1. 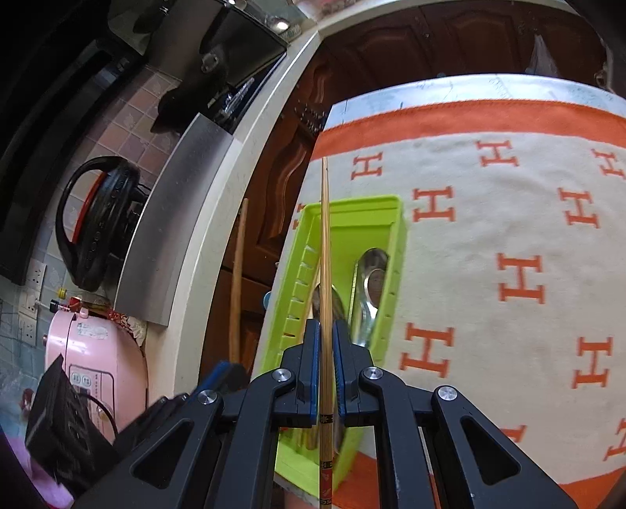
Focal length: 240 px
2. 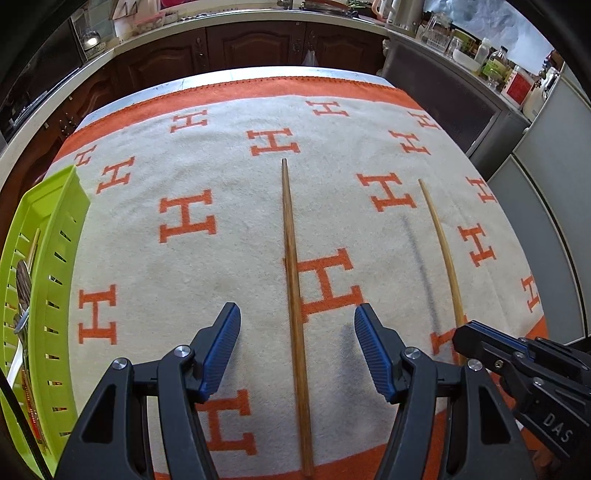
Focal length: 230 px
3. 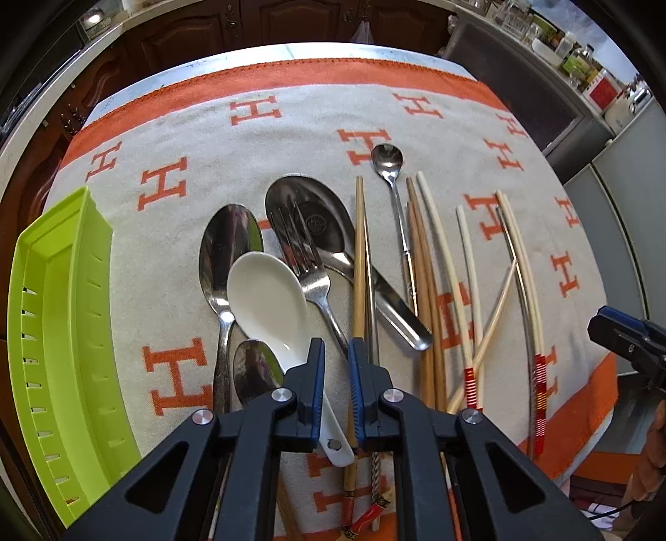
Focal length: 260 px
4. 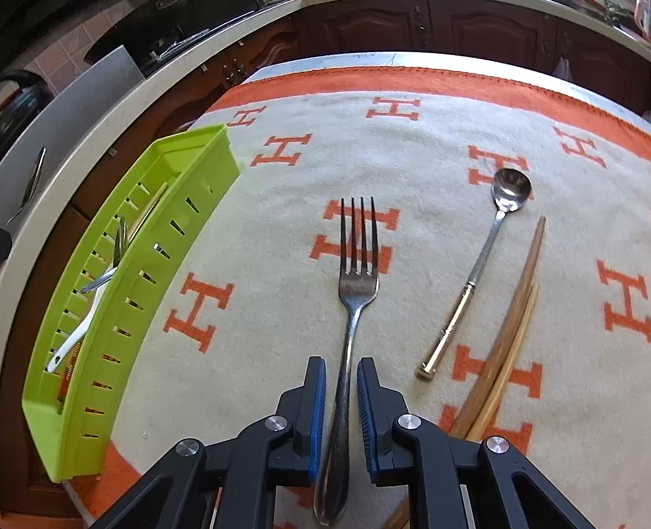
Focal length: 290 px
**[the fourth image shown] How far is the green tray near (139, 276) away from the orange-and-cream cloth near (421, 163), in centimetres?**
20.4 centimetres.

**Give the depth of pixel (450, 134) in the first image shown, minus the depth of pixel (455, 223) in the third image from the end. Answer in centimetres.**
5.6 centimetres.

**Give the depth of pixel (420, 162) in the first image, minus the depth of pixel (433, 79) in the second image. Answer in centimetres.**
-24.8 centimetres.

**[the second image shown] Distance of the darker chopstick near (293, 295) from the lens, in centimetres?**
14.1 centimetres.

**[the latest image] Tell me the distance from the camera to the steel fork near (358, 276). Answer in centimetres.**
15.0 centimetres.

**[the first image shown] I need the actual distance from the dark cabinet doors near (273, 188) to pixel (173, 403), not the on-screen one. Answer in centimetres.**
38.6 centimetres.

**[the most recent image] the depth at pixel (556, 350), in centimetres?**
10.1 centimetres.

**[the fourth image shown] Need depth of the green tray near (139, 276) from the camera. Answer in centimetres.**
16.2 centimetres.

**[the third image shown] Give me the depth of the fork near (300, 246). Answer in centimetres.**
14.5 centimetres.

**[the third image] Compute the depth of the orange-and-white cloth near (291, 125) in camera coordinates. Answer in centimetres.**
19.0 centimetres.

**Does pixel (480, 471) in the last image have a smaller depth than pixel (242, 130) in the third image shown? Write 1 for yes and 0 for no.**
1

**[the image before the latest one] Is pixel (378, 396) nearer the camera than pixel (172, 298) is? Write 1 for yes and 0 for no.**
1

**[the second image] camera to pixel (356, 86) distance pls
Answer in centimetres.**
30.3 centimetres.

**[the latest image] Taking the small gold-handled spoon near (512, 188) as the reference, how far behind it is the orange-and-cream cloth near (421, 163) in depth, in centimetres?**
3.8 centimetres.

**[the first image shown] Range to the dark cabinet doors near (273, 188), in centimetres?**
42.6 centimetres.

